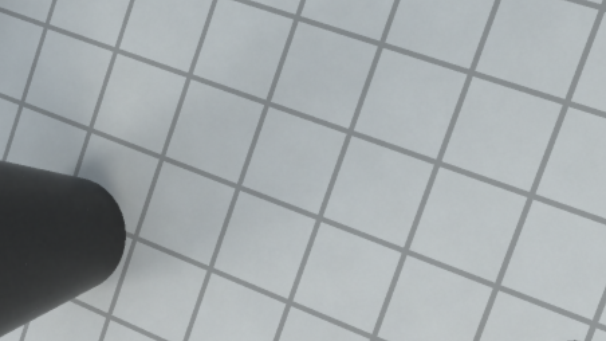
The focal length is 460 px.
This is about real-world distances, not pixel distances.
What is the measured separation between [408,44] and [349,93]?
32mm

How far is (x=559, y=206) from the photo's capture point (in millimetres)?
173

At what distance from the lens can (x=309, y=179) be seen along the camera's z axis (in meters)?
0.200

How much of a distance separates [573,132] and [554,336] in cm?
8.1

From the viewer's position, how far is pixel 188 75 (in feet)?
0.708

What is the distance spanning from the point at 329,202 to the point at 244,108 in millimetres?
56

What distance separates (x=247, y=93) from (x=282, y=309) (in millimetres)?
96

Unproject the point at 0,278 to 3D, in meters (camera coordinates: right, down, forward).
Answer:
(-0.090, 0.033, 0.148)

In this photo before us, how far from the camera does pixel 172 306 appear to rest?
214 mm

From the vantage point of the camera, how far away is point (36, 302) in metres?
0.171

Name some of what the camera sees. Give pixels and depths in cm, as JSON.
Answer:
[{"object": "cup", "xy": [11, 247], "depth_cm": 15.3}]

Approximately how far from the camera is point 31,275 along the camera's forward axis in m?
0.162

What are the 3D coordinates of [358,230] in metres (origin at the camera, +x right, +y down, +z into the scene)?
(0.024, 0.025, 0.193)

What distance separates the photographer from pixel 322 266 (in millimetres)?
197

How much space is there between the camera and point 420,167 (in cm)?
18.7
